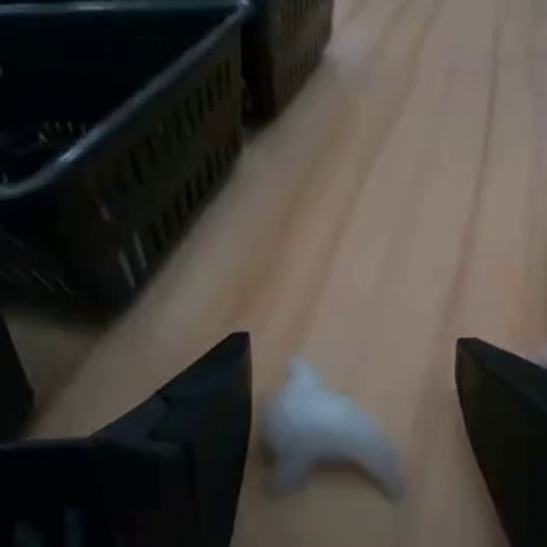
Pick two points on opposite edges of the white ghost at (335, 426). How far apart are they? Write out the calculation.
Actual size ≈ 2.6 cm
Edge pixels: (264, 422), (378, 429)
Apparent size = √((378 − 264)² + (429 − 422)²) = 114 px
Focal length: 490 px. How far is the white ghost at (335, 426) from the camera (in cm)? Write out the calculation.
Distance from the camera = focal length × actual size / apparent size = 490 × 2.6 / 114 = 11.2 cm
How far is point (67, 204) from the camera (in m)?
0.104
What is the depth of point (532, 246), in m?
0.145
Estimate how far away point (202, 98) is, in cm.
14.6
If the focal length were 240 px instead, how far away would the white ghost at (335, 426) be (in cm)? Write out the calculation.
Distance from the camera = focal length × actual size / apparent size = 240 × 2.6 / 114 = 5.5 cm
